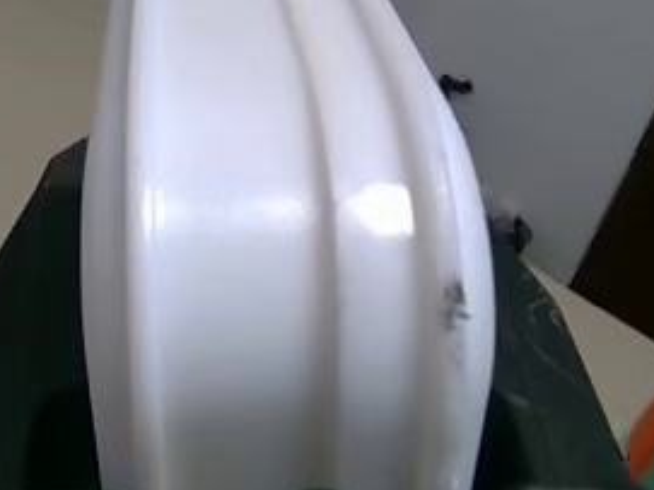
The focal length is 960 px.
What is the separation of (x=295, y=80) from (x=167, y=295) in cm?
2.4

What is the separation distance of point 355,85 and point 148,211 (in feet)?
0.074

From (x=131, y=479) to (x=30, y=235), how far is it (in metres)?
0.030

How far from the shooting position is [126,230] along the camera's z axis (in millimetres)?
74

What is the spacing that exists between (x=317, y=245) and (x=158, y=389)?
17mm

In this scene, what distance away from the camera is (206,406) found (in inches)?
2.95

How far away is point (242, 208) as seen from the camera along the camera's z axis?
0.075m

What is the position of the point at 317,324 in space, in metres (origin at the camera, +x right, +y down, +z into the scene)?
(-0.001, 0.006, 0.076)

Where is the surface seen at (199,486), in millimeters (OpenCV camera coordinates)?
(-10, 19, 76)

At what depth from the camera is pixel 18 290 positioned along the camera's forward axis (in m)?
0.087

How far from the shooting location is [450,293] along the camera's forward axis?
0.076 meters

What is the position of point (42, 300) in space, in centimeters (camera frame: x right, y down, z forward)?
(-2.6, 0.5, 8.7)

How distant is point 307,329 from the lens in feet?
0.248

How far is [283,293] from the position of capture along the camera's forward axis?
0.075 meters

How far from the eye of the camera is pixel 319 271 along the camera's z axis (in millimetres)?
76

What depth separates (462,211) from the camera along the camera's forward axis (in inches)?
3.09
